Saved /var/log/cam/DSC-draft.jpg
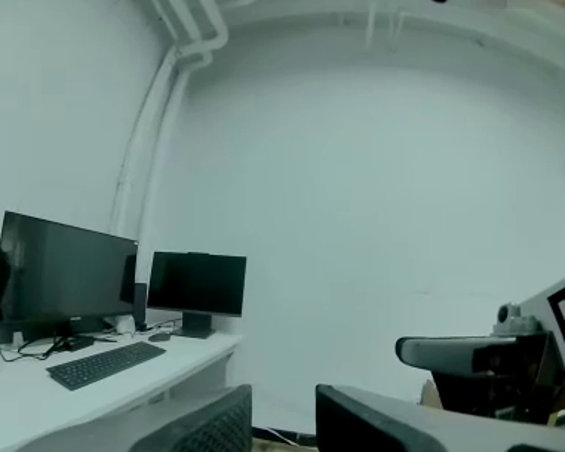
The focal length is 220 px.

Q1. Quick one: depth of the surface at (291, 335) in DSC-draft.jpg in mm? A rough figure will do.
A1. 1195 mm

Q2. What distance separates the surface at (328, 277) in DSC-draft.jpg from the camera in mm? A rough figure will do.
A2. 1263 mm

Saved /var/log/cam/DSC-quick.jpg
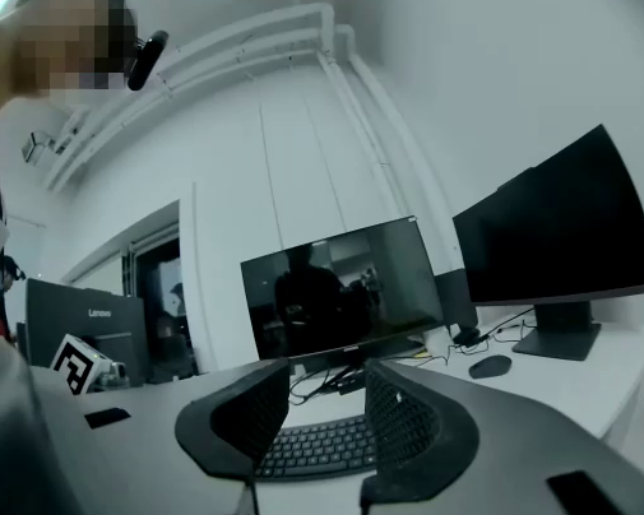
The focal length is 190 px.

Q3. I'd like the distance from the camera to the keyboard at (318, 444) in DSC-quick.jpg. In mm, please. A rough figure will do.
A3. 261 mm

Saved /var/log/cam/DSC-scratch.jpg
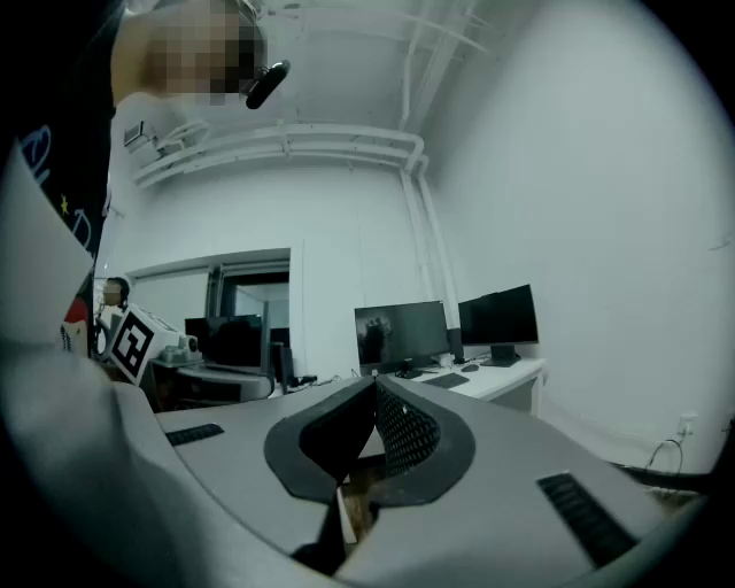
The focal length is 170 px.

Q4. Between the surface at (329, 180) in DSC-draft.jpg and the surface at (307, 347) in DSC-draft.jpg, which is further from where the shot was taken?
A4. the surface at (329, 180) in DSC-draft.jpg

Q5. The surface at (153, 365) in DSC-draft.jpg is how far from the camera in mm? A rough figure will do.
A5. 577 mm

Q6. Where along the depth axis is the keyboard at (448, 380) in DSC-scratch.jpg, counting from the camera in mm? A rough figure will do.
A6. 791 mm

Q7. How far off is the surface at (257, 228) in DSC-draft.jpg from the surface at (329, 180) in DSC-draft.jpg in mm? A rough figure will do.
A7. 554 mm

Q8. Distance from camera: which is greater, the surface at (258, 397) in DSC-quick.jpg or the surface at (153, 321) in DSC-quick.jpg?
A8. the surface at (153, 321) in DSC-quick.jpg

